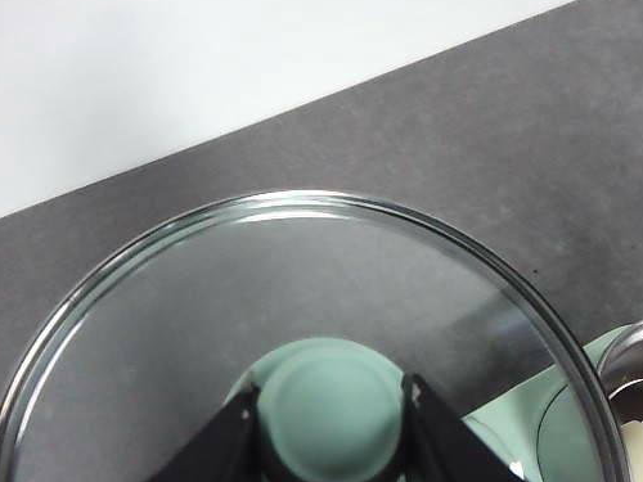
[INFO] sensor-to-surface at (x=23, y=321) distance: 50.2 centimeters
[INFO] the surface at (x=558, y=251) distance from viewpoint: 55.4 centimeters
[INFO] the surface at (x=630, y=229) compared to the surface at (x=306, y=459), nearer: the surface at (x=306, y=459)
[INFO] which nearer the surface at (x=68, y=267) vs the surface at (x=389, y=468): the surface at (x=389, y=468)
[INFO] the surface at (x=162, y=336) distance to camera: 47.9 centimeters
